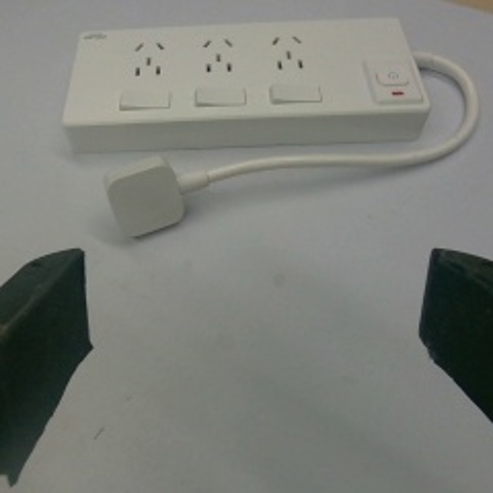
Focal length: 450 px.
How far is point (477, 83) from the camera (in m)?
0.29
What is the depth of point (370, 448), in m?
0.19
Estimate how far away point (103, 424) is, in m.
0.20
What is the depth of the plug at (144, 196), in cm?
22.8
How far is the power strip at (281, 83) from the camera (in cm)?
26.7
